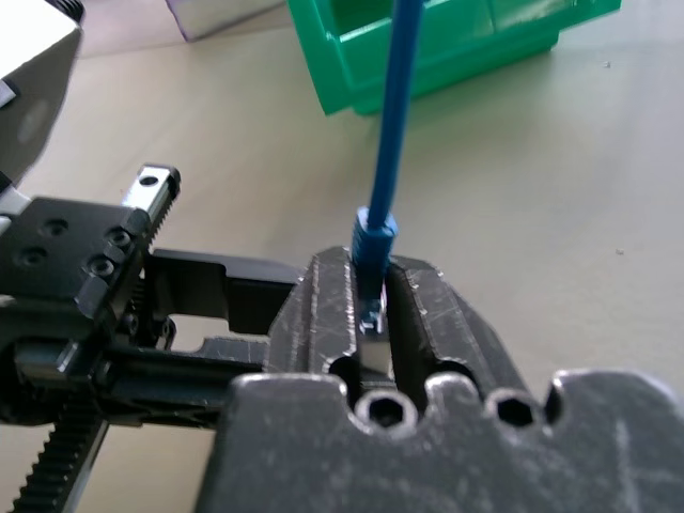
(1) What's the depth to the surface at (335, 79) (m)? Reply in plain English.
Solution: The photo places the surface at (335, 79) at a depth of 0.160 meters.
(2) What's the depth to the surface at (369, 249) (m)? Reply in plain English.
Solution: The photo places the surface at (369, 249) at a depth of 0.084 meters.
(3) What's the depth to the surface at (605, 352) (m)? Reply in plain English.
Solution: The photo places the surface at (605, 352) at a depth of 0.115 meters.
(4) What's the depth to the surface at (528, 330) (m)? Reply in plain English.
Solution: The photo places the surface at (528, 330) at a depth of 0.125 meters.
(5) What's the depth to the surface at (80, 350) (m)? Reply in plain English.
Solution: The photo places the surface at (80, 350) at a depth of 0.093 meters.
